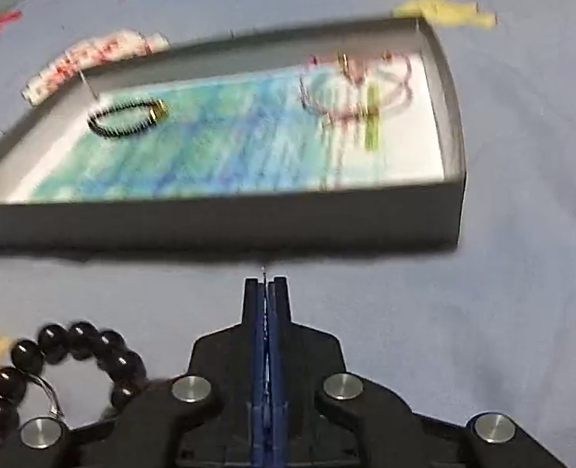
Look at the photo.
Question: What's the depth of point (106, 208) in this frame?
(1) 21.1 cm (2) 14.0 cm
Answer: 1

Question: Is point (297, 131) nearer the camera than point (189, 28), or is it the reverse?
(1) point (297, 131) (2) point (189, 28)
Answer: 1

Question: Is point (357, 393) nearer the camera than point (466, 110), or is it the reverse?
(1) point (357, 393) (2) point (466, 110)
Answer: 1

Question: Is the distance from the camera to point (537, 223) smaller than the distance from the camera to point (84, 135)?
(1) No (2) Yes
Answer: 2

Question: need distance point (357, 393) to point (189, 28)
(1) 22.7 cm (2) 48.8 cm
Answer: 2

